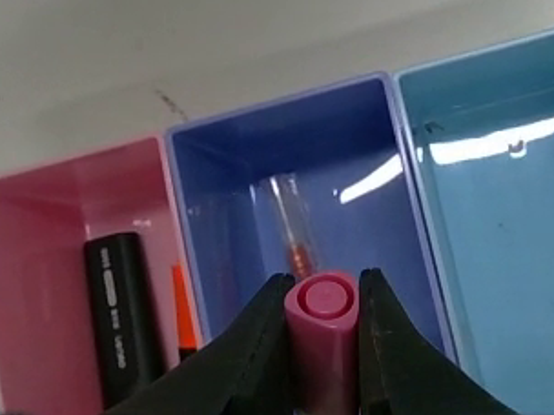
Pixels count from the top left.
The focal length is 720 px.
Can you tell how far the point at <332, 111> is from the camera? A rough figure will do. -> 24 cm from the camera.
Can you tell how far the point at <177, 228> is from the camera? A rough figure will do. -> 23 cm from the camera.
Can you tell how far the point at <163, 55> is from the camera? A rough figure will do. -> 32 cm from the camera.
Can you tell how far the point at <113, 241> is from the camera? A rough figure will do. -> 30 cm from the camera.
Can you tell how far the point at <245, 122> is from the camera? A rough figure will do. -> 23 cm from the camera.
Can you tell how far the point at <174, 346> is from the camera? A rough figure will do. -> 29 cm from the camera.
Work out how far the point at <511, 97> is from the camera's viewpoint. A rough figure will do. -> 26 cm.
